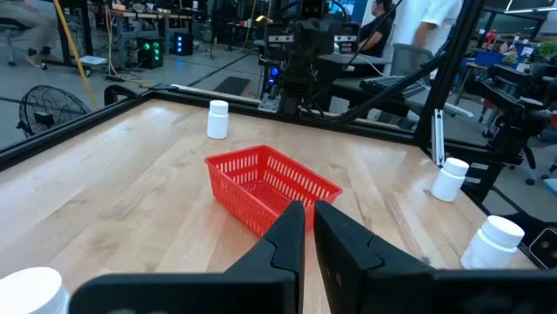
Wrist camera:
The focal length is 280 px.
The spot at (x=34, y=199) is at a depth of 13 inches.
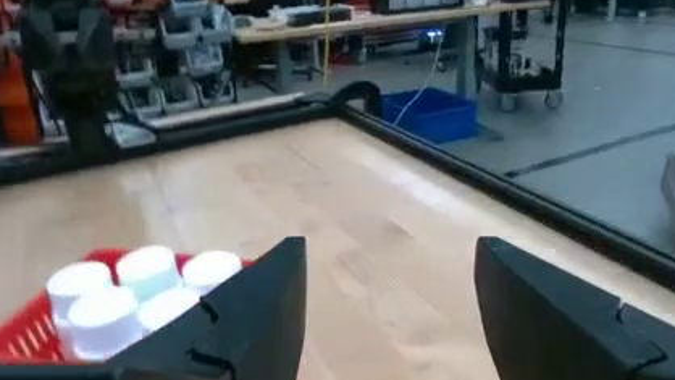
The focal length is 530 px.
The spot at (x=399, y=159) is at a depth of 25 inches.
